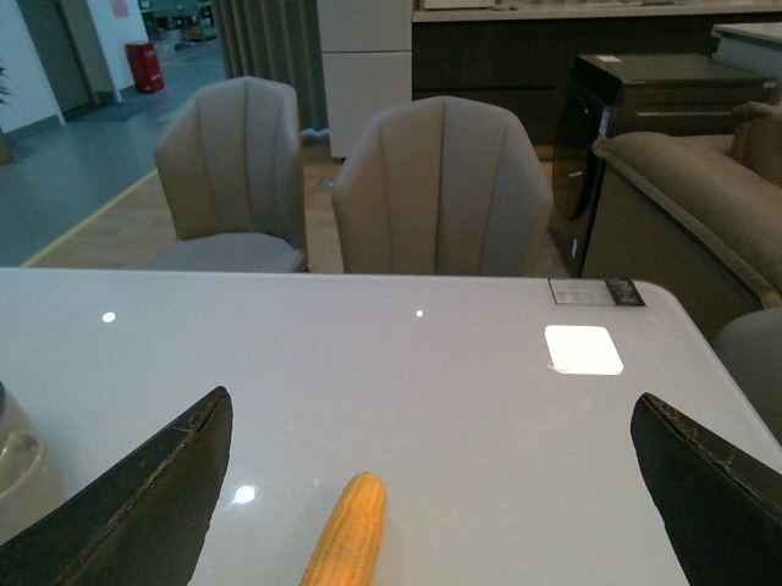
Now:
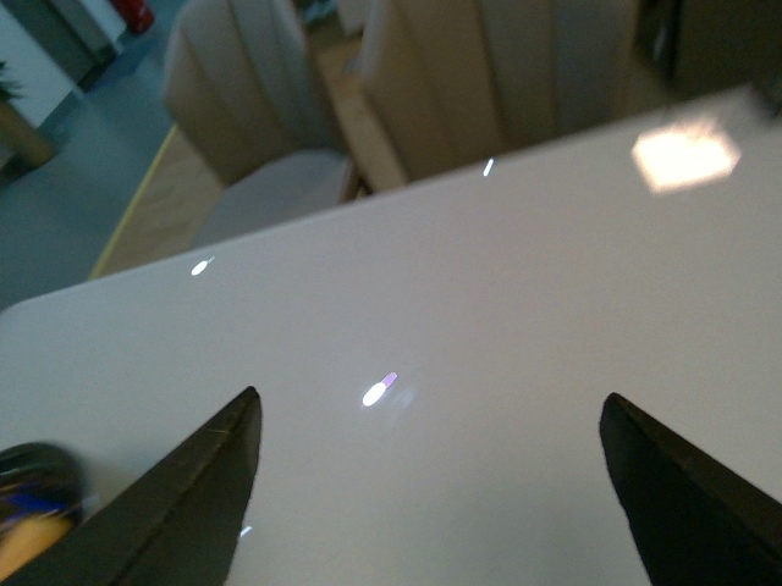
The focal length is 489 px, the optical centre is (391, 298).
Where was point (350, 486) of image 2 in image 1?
hidden
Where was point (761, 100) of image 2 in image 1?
[616, 296]
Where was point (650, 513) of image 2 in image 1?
on the gripper
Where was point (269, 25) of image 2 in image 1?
[272, 125]
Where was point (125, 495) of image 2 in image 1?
on the gripper
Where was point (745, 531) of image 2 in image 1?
on the gripper
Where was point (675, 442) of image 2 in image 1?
on the gripper
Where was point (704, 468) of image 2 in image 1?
on the gripper
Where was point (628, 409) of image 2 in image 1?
on the gripper
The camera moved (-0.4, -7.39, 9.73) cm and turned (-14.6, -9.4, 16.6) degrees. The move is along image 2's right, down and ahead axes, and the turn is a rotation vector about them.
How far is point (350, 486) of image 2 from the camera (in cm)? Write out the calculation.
Same point in image 1: hidden, so can't triangulate
Depth by eye ≈ 44.0 cm
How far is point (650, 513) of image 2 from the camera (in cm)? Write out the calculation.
Same point in image 1: it moves with the camera, so can't triangulate
Depth by eye ≈ 8.4 cm
